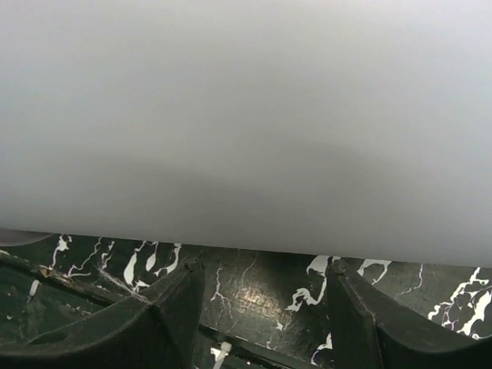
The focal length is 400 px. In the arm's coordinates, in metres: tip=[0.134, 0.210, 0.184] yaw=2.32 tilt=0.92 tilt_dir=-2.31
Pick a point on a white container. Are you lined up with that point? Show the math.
White container: at (402, 129)
Spot straight below the gripper: (293, 252)
Offset right in the picture ~ 0.049 m
Offset up in the picture ~ 0.048 m
Picture right, in the arm's axes = (cos(yaw), sin(yaw)) = (cos(2.32), sin(2.32)) = (-0.681, 0.732)
Picture up, in the arm's axes = (-sin(yaw), cos(yaw)) = (-0.732, -0.681)
Move = offset right * picture right + offset up * picture up = 0.049 * (-0.681, 0.732) + 0.048 * (-0.732, -0.681) = (-0.069, 0.003) m
New position = tip + move = (0.134, 0.210) + (-0.069, 0.003) = (0.065, 0.213) m
Length of the move = sqrt((-0.069)**2 + 0.003**2) = 0.069 m
Lined up (within 0.02 m)? 0.069 >= 0.02, so no
